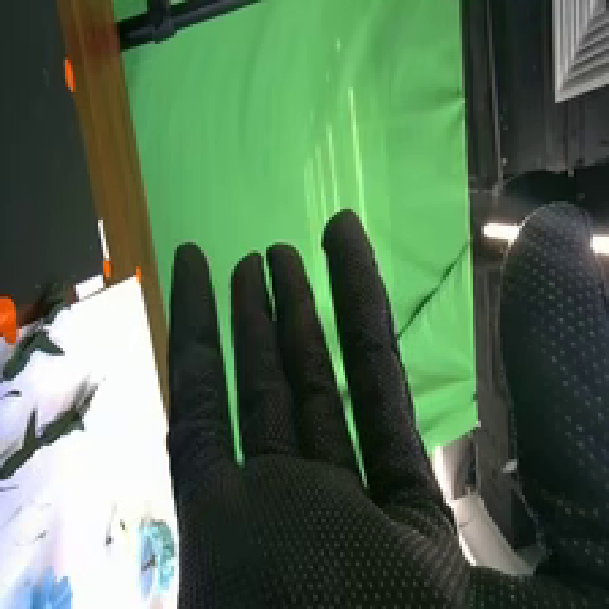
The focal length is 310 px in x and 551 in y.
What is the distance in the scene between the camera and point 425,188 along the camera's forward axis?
4.451 ft

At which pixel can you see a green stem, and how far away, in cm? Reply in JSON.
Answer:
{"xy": [47, 433], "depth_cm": 23.1}

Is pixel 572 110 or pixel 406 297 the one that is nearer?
pixel 406 297

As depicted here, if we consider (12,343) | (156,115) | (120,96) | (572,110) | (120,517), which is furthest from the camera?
(572,110)

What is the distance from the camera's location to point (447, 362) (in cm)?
146.8

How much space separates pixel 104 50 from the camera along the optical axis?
378 millimetres

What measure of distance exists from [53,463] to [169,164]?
3.506 feet

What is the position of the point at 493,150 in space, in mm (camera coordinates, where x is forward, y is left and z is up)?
(2425, -1479, 678)

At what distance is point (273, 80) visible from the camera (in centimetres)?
118.9

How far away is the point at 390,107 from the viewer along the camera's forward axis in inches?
50.99

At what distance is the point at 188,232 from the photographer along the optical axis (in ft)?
4.026

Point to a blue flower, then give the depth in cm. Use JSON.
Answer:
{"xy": [159, 550], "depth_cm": 32.7}

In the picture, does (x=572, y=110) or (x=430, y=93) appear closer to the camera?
(x=430, y=93)

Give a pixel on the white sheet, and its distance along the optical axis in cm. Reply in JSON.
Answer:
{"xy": [115, 346], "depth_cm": 32.8}

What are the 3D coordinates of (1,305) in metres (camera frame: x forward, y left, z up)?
(0.209, 0.209, -0.001)

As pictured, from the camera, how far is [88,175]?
12.51 inches

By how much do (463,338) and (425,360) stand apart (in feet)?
0.663

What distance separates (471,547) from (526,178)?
1981 millimetres

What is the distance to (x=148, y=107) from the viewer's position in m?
1.140

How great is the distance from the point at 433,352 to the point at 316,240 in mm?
635
